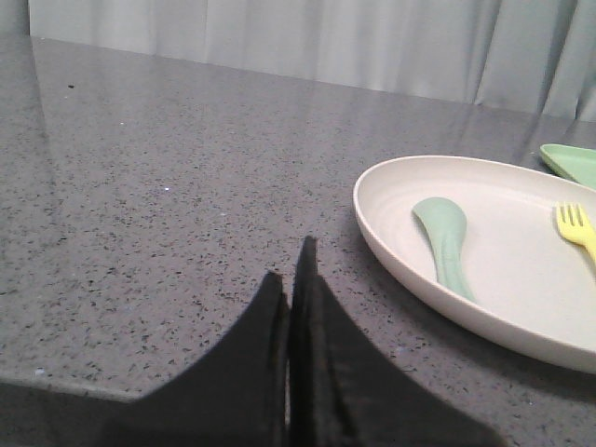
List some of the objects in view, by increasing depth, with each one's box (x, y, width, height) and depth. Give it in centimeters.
1. white plate: [353, 156, 243, 217], 27.2 cm
2. green plastic spoon: [413, 197, 61, 104], 31.0 cm
3. yellow plastic fork: [556, 203, 40, 62], 33.8 cm
4. green tray: [540, 143, 56, 46], 51.0 cm

